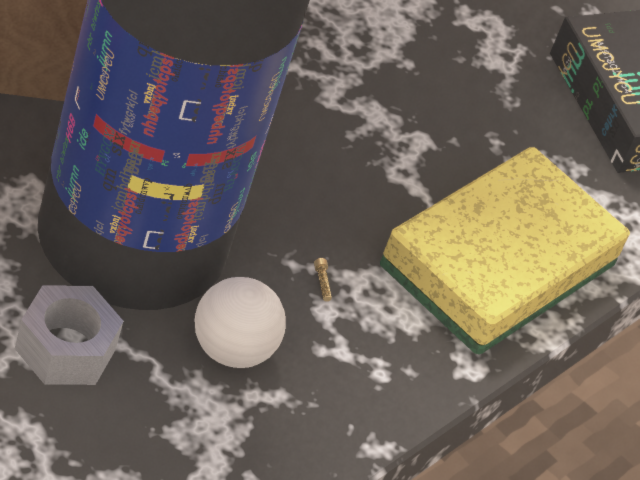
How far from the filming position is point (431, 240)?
113.7cm

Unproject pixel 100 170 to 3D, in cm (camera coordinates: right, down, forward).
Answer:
(-9.3, -2.9, 104.7)

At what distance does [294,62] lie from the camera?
123.1 cm

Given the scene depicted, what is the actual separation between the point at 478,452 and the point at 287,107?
844 mm

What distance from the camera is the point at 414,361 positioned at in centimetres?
112.0

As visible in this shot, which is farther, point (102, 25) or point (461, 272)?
point (461, 272)

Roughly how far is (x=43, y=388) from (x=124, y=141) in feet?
0.38

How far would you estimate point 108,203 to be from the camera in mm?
1057

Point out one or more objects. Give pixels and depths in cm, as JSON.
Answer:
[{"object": "sponge", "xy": [504, 249], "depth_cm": 114.5}, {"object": "nut", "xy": [60, 353], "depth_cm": 104.9}]

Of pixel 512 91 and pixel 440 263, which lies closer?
pixel 440 263

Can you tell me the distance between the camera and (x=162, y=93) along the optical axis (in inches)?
39.48

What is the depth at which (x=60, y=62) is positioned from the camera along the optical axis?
45.53 inches

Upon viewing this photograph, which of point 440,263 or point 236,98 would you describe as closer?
point 236,98

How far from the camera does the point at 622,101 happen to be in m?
1.23

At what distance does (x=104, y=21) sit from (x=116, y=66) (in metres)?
0.02

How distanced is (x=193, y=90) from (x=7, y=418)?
0.539ft

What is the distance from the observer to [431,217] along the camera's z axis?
114.7cm

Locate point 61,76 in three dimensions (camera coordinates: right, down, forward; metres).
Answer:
(-0.121, -0.077, 1.163)
